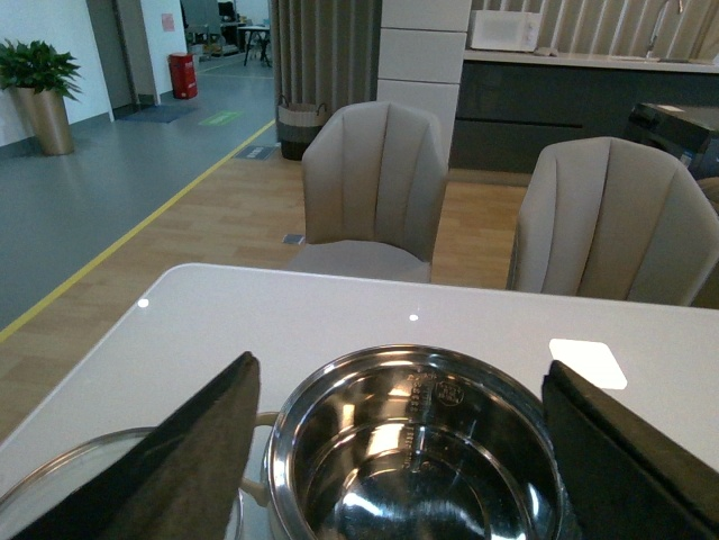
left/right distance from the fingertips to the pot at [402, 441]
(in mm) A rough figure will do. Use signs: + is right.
35
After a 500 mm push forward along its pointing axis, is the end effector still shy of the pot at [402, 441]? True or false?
false
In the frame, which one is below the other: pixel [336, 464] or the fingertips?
pixel [336, 464]
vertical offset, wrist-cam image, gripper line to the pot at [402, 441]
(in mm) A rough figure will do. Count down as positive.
289
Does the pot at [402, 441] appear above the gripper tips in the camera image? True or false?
false
